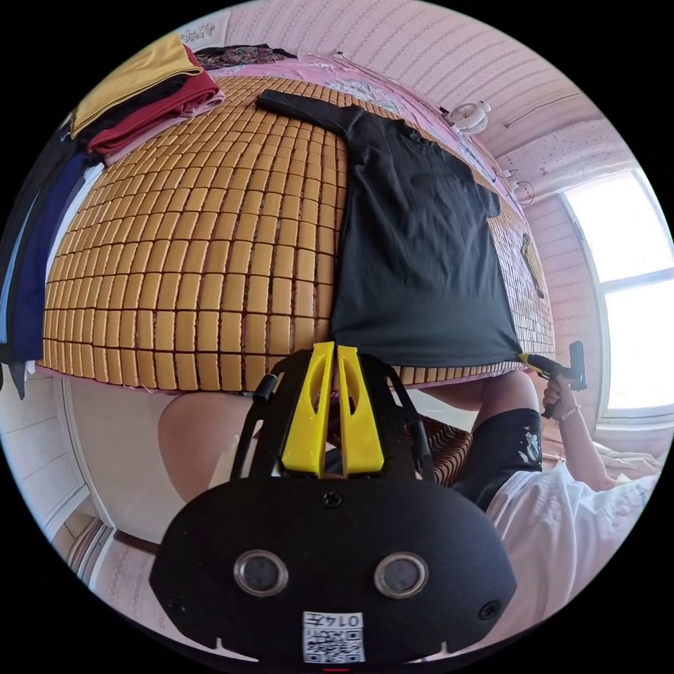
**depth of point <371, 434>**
Its depth is about 70mm.

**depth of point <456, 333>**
Its depth is about 307mm.

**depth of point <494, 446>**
Its depth is about 298mm.

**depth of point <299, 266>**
Its depth is about 211mm.

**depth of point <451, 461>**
Its depth is about 302mm.

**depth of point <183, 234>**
Its depth is about 160mm.

